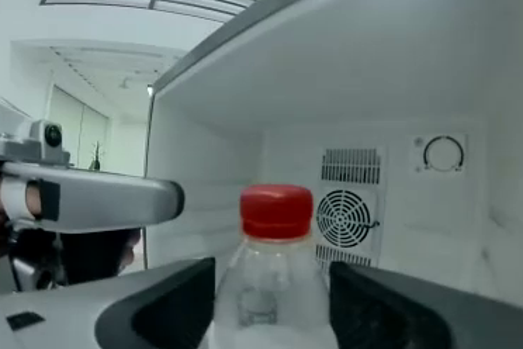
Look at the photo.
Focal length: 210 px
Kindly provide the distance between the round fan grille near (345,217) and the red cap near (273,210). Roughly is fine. 23 centimeters
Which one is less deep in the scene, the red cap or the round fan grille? the red cap
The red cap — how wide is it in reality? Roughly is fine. 3 centimeters
